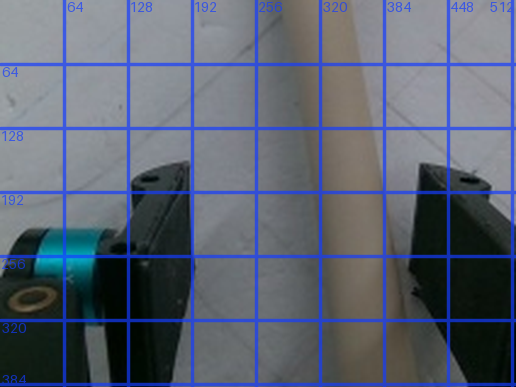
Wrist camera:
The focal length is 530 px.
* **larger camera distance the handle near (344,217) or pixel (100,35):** Pixel (100,35).
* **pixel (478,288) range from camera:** 74 mm.
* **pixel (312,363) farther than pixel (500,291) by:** 36 mm.
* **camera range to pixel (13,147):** 115 mm.
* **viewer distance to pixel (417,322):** 100 mm.
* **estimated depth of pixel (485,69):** 120 mm.
